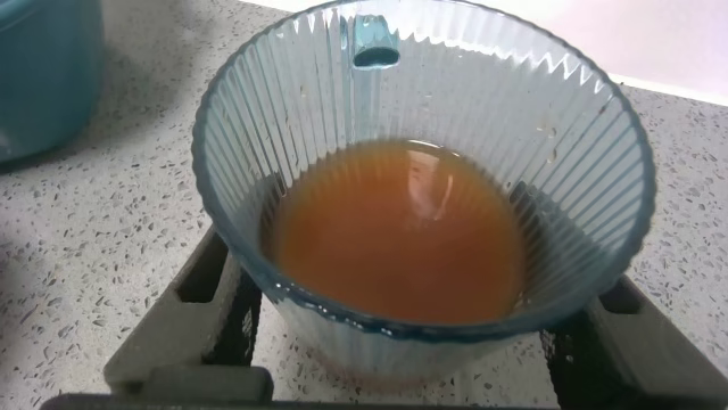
[request] Could you check if the spot at pixel (212, 46) is closer to the camera than 40 cm? (Y/N)
[reply] Y
[request] At what distance from the camera does the spot at pixel (643, 46) appear?
[reply] 23.0 cm
[request] Which lies at a shorter distance from the camera: the spot at pixel (149, 84) or the spot at pixel (24, 100)?
[reply] the spot at pixel (24, 100)
[request] Find the distance between the spot at pixel (693, 285) and the camera.
[reply] 16.6 cm
[request] Depth of the spot at pixel (149, 146) from the viewer?
[reply] 20.7 cm
